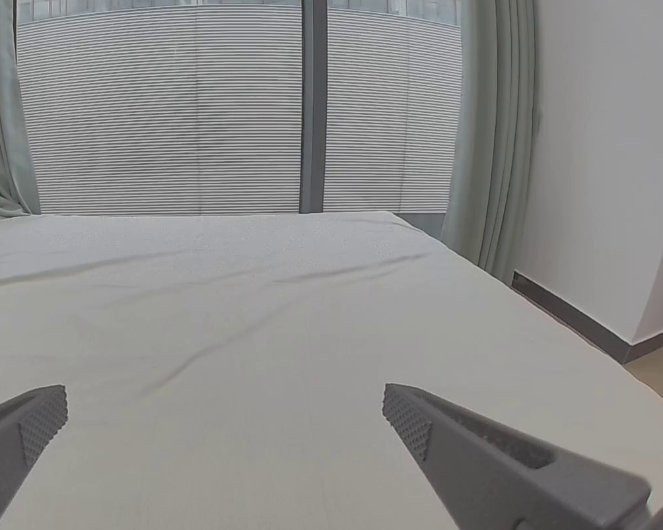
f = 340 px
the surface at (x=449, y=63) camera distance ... 151 centimetres.
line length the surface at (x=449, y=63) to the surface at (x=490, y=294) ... 119 centimetres.
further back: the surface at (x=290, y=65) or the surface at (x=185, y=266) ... The surface at (x=290, y=65).
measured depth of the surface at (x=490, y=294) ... 90 centimetres.
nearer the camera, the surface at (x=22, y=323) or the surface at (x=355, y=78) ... The surface at (x=22, y=323).
